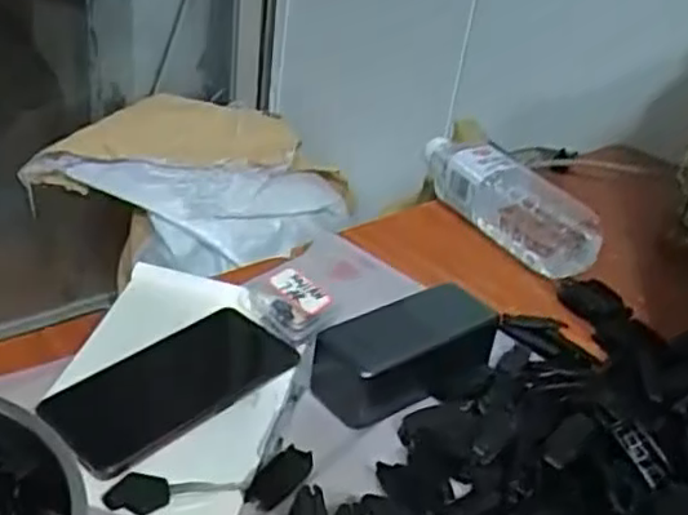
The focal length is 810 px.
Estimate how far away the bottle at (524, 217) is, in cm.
73.3
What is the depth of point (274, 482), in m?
0.475
